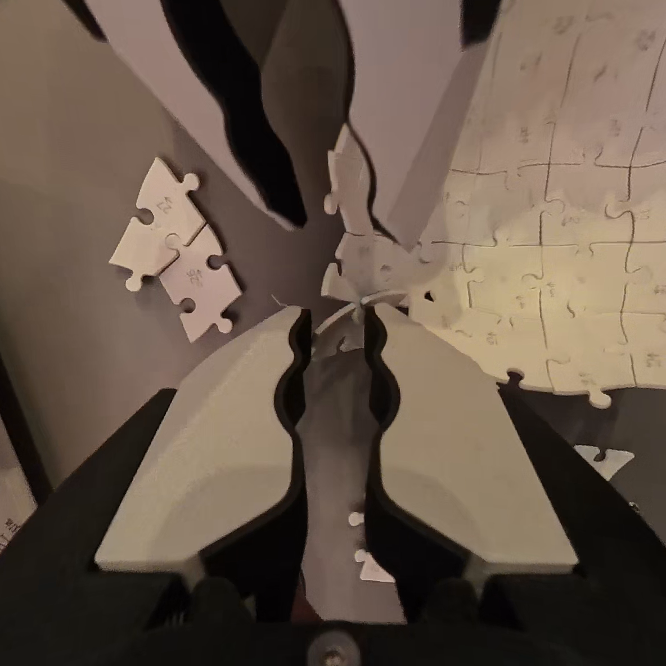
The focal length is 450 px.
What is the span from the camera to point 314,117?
157 mm

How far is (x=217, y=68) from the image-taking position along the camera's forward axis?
0.313 feet

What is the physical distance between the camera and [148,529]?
0.216 feet

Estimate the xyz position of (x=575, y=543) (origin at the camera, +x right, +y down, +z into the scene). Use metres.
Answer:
(0.035, 0.030, 0.063)

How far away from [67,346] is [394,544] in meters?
0.154

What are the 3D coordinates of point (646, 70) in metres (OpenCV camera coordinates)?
(0.082, -0.068, 0.120)

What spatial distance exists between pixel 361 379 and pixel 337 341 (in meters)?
0.038

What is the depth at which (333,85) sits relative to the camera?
155mm

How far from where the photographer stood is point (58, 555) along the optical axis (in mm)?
62

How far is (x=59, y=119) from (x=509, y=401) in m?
0.164

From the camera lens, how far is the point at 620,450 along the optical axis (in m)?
0.194

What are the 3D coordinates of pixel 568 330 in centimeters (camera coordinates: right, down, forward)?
(7.8, 0.0, 14.9)

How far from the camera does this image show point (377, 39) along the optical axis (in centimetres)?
7.3

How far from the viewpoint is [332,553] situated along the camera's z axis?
201mm

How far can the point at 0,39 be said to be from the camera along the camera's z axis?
0.147 m
